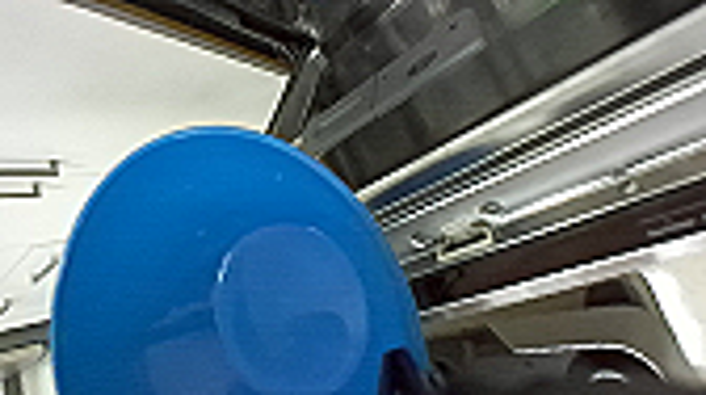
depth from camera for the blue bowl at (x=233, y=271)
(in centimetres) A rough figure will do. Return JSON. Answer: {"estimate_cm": 21}
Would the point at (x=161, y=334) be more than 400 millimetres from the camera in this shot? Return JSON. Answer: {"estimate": false}
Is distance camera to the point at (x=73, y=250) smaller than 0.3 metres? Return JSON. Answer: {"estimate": true}
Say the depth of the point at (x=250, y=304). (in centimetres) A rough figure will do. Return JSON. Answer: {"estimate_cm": 20}
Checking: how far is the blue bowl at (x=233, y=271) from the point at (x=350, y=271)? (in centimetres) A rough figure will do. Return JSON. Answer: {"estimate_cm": 7}
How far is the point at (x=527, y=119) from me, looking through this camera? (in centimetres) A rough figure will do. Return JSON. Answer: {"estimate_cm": 20}
